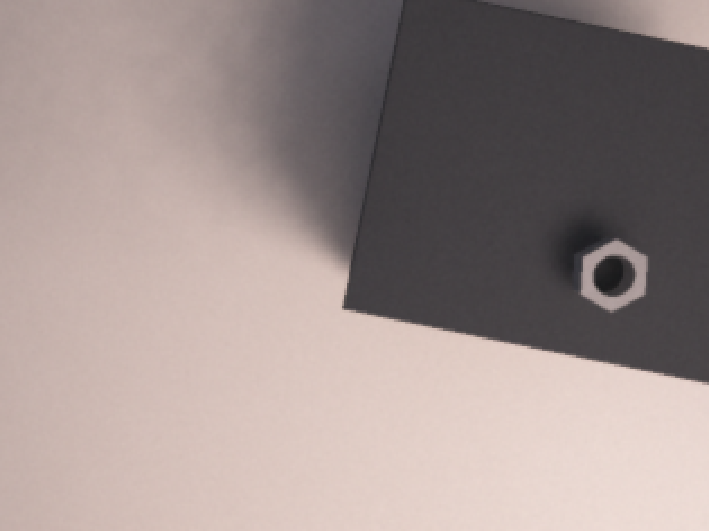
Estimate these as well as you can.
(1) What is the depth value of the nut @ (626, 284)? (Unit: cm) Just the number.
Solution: 21.2
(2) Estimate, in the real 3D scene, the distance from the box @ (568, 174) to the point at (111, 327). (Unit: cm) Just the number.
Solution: 21.5
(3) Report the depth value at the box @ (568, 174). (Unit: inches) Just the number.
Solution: 8.5
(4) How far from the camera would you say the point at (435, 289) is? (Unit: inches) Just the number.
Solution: 8.7
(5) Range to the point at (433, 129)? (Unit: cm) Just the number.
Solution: 21.6
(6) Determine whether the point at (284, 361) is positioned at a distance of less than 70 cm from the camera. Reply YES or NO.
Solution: YES
